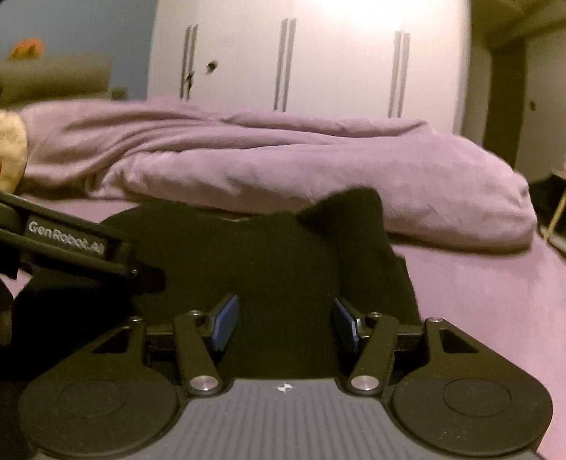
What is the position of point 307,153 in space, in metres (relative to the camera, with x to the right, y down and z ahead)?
(0.037, -0.118, 0.409)

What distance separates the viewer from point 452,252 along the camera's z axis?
0.333 metres

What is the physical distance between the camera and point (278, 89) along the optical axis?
1.785 meters

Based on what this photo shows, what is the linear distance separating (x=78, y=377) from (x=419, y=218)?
0.373 m

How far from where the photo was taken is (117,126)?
1.565ft

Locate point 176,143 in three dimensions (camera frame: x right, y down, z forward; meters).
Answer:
(-0.201, -0.164, 0.471)

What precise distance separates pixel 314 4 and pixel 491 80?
8.620ft

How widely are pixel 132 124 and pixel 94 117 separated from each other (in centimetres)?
10.0

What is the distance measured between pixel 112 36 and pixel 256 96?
1297 millimetres

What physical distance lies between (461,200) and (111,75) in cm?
229.7

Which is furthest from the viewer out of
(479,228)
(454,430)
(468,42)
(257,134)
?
(468,42)

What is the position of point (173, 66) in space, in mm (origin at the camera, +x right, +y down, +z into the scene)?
(-917, -1375, 1866)

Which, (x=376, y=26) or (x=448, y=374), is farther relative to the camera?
(x=376, y=26)

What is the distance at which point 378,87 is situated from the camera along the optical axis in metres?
1.608

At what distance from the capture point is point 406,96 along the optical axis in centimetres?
157.6

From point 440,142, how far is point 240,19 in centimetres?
198.0

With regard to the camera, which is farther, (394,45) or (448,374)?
(394,45)

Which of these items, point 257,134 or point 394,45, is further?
point 394,45

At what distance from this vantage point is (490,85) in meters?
2.388

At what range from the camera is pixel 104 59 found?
122.8cm

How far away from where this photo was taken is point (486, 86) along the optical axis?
2420 mm

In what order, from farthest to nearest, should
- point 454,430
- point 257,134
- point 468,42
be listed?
point 468,42, point 257,134, point 454,430

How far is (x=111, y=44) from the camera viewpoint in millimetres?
1414
